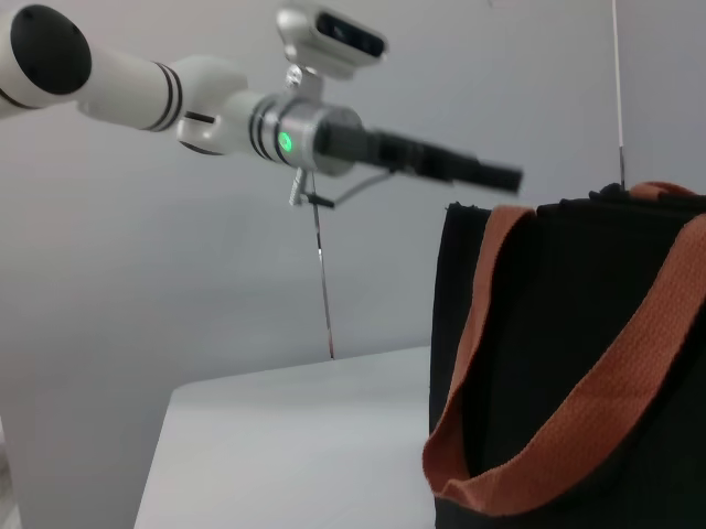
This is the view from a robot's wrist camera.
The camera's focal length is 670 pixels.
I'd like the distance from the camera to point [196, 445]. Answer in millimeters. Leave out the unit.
592
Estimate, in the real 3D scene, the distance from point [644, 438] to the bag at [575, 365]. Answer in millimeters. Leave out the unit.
41
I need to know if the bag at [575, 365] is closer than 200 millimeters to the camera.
No.
